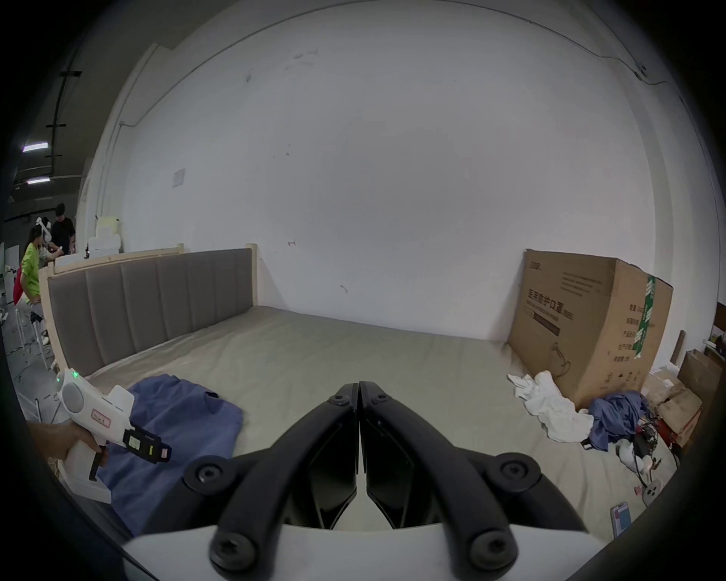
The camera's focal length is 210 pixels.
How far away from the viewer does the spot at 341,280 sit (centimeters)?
It's about 112.6cm away.

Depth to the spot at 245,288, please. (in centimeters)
114.6cm from the camera.

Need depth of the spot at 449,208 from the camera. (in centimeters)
It's roughly 92.7cm from the lens.

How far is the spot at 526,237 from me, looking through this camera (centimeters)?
It's roughly 85.2cm from the lens.

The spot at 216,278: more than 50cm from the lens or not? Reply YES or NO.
YES

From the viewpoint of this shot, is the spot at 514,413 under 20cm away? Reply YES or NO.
NO

